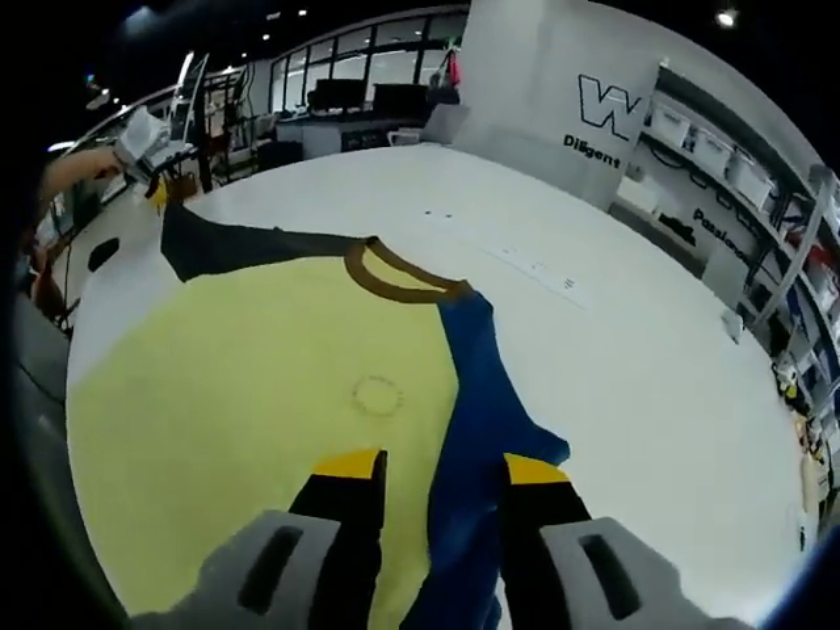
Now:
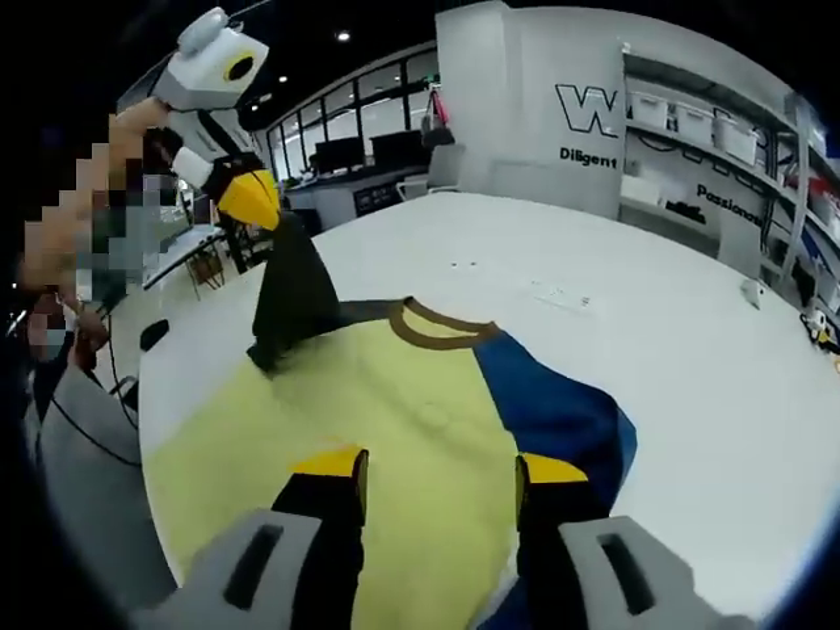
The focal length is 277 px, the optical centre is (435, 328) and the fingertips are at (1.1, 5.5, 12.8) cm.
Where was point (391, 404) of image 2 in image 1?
[334, 357]
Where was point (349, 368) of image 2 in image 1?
[293, 307]
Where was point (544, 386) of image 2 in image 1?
[495, 369]
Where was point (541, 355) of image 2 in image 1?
[501, 332]
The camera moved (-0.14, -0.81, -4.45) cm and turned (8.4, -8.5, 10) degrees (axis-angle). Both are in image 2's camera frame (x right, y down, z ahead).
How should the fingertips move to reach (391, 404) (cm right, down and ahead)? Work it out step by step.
In image 1: (334, 357)
Lens distortion: small
Corrected for the turn = (334, 357) rotated by (-8.4, 8.5, -10) degrees = (386, 410)
Parallax in y = 410 - 404 = 6 px, too small to triangulate
Depth by eye ≈ 24.2 cm
Right of the camera ≈ -4.0 cm
Down from the camera ≈ 6.8 cm
From the fingertips = (right, down, depth) - fingertips = (-4.0, 6.8, 24.2) - (1.1, 5.5, 12.8) = (-5.1, 1.3, 11.4) cm
Would the fingertips close on that exact spot? no
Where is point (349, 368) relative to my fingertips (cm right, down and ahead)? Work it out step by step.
In image 1: (293, 307)
Lens distortion: small
Corrected for the turn = (293, 307) rotated by (-8.4, 8.5, -10) degrees = (343, 368)
Parallax in x = 343 - 349 = -6 px, too small to triangulate
Depth by eye ≈ 28.4 cm
Right of the camera ≈ -9.2 cm
Down from the camera ≈ 4.2 cm
From the fingertips = (right, down, depth) - fingertips = (-9.2, 4.2, 28.4) - (1.1, 5.5, 12.8) = (-10.3, -1.3, 15.6) cm
Would the fingertips close on that exact spot? no
